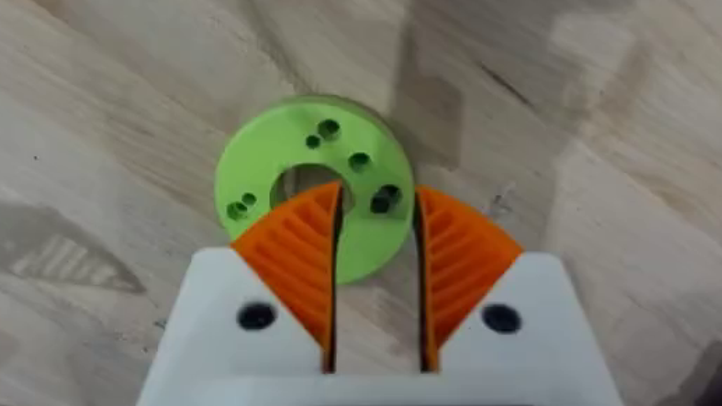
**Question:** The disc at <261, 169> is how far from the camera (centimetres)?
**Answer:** 22.6cm.

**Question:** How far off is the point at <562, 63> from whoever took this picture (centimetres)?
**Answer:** 21.2cm.

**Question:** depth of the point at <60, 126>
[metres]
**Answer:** 0.248m.

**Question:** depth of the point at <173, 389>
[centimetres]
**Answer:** 10.2cm.

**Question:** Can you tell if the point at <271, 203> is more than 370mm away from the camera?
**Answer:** No.

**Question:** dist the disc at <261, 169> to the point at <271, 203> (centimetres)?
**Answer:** 1.8cm.

